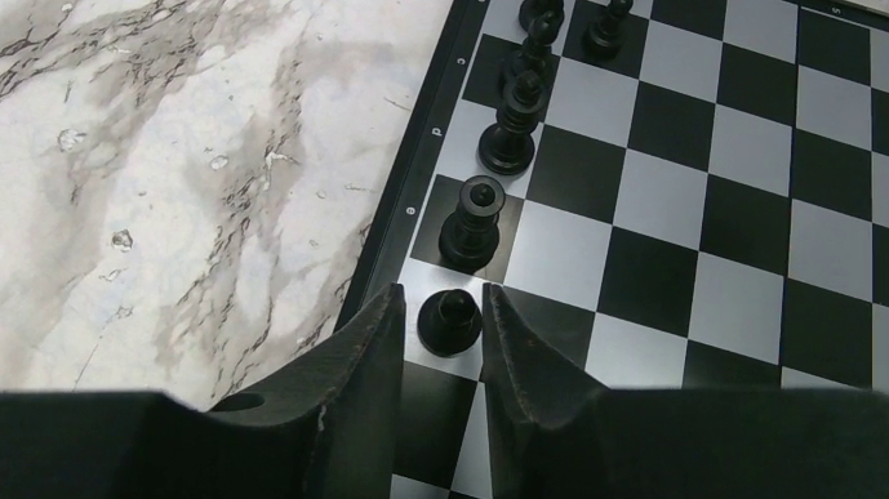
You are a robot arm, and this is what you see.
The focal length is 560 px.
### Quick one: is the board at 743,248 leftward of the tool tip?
no

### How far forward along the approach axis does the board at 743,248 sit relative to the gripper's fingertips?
Along where the gripper points, the separation between its tips and the board at 743,248 is 4cm.

